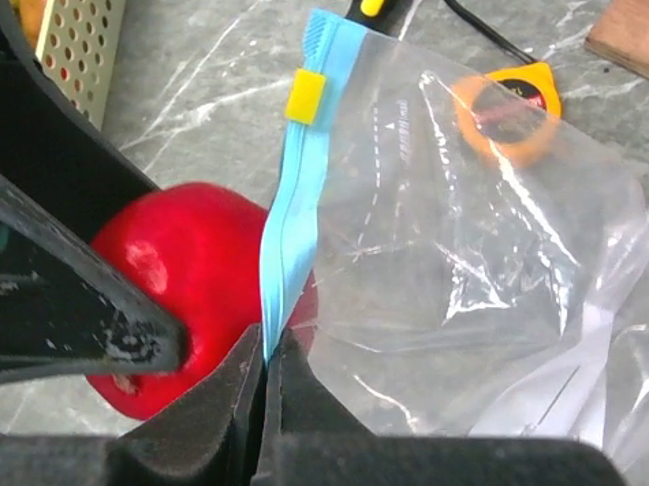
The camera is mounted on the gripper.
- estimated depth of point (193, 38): 43.7cm
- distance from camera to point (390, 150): 33.3cm
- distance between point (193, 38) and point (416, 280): 25.2cm
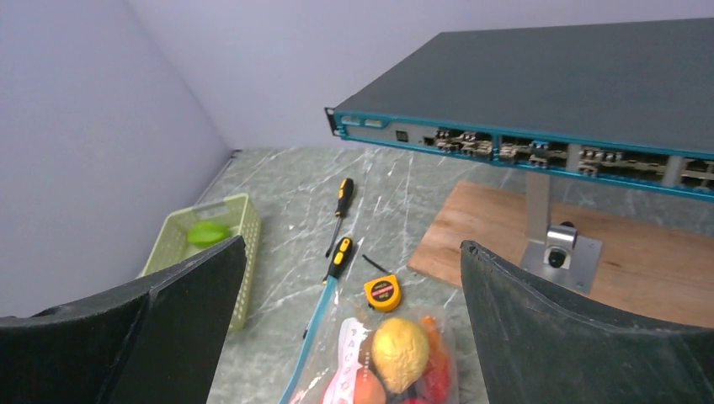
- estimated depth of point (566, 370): 7.0cm
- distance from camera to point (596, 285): 52.4cm
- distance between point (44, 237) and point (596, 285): 99.3cm
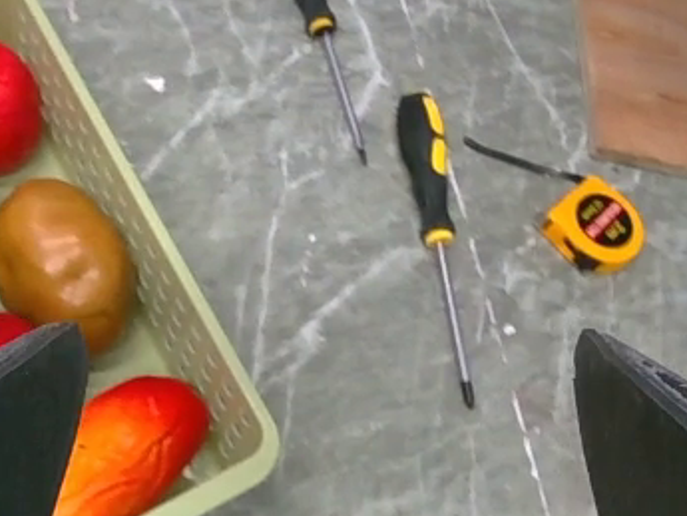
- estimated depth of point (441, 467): 45.8cm
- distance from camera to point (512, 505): 45.8cm
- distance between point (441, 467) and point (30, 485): 35.3cm
